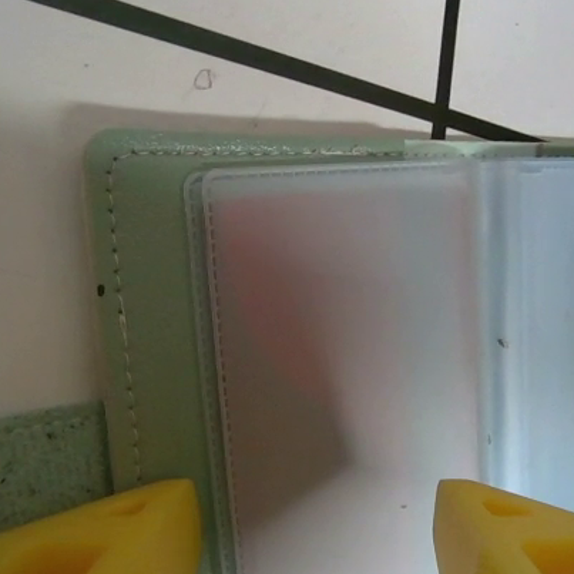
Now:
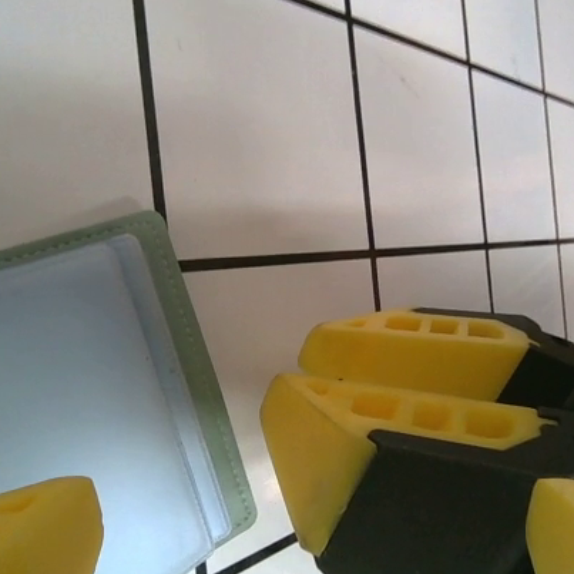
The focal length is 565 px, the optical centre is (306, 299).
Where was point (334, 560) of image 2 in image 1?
moved
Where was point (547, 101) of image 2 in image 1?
out of view
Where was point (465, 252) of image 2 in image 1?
out of view
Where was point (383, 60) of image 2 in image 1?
out of view
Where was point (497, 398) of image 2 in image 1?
out of view
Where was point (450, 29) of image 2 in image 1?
out of view
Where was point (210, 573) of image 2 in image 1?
out of view
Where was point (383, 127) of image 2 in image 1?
out of view
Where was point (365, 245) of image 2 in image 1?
out of view
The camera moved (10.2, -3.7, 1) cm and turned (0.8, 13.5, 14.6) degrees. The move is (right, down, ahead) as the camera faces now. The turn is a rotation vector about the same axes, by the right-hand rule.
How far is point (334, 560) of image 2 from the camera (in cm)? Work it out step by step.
Match in image 1: it moved, so can't triangulate
Estimated depth ~ 12.0 cm
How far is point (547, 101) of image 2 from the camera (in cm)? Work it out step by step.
Match in image 1: out of view, so can't triangulate
Estimated depth ~ 37.9 cm
